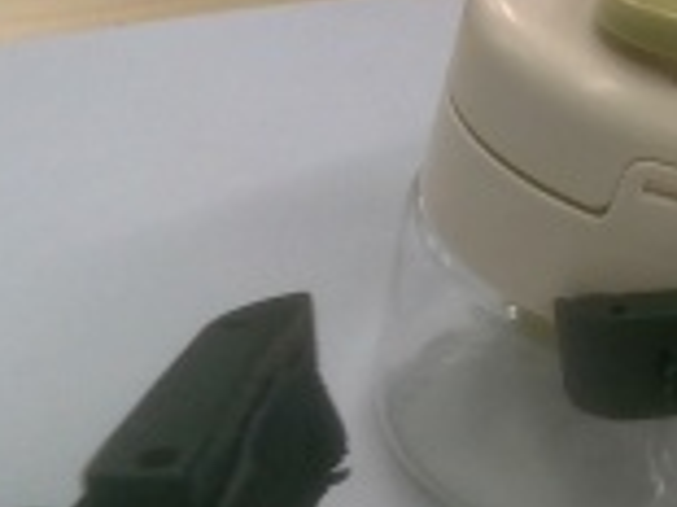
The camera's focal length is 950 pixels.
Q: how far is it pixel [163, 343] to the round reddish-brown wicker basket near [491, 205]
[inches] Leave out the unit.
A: No round reddish-brown wicker basket in this image.
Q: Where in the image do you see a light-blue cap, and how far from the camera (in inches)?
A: Not in frame.
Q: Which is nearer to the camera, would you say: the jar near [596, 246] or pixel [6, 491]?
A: jar near [596, 246]
